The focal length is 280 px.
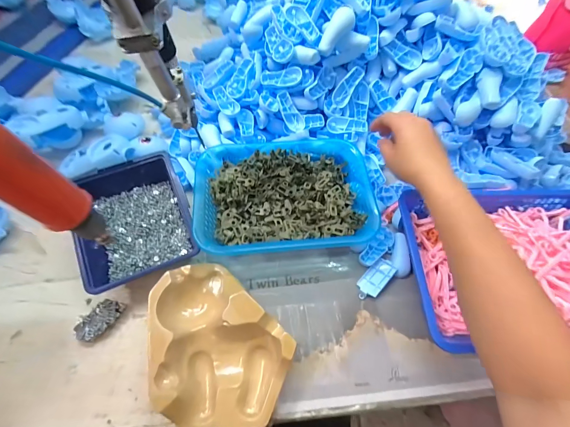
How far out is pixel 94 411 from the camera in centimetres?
32.2

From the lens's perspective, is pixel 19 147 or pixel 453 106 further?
pixel 453 106

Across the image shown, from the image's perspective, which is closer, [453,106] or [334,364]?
[334,364]

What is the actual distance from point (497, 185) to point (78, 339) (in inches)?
24.30

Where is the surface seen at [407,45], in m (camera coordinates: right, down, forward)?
(0.202, -0.276, 0.456)

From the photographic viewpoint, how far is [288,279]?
40.3 centimetres

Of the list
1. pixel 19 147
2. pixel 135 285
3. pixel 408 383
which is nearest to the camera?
pixel 19 147

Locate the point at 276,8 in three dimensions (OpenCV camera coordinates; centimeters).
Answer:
(-1.3, -33.1, 44.9)

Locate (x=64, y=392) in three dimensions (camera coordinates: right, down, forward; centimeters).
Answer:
(-26.5, 21.5, 33.4)

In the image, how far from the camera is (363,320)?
377mm

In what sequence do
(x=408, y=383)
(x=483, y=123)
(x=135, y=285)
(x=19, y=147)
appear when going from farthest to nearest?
(x=483, y=123) > (x=135, y=285) > (x=408, y=383) > (x=19, y=147)

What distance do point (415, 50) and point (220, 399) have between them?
569 millimetres

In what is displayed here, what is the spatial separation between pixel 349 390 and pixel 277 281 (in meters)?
0.161

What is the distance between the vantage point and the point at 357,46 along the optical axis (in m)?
0.431

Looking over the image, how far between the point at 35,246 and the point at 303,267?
0.397 metres

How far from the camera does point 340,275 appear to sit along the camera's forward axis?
40.8 centimetres

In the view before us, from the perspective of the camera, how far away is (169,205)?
42.3 cm

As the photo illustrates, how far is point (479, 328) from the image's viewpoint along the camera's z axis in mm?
260

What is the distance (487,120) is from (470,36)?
0.130m

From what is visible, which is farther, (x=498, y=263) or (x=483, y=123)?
(x=483, y=123)

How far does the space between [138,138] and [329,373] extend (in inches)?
18.53

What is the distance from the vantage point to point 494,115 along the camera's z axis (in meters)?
0.419

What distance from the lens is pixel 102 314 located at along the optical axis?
1.170ft
